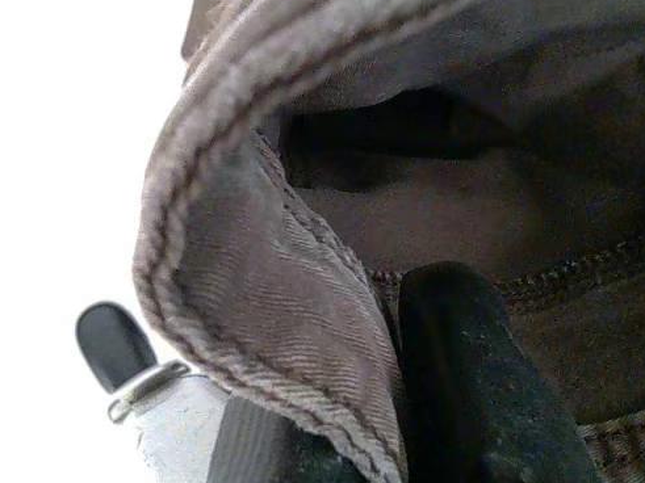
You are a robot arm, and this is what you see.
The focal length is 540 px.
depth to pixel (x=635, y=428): 4 inches
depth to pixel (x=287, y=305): 2 inches
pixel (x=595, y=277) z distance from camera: 5 inches
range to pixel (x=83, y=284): 24 inches
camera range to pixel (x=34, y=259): 23 inches
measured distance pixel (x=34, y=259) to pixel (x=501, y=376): 25 inches
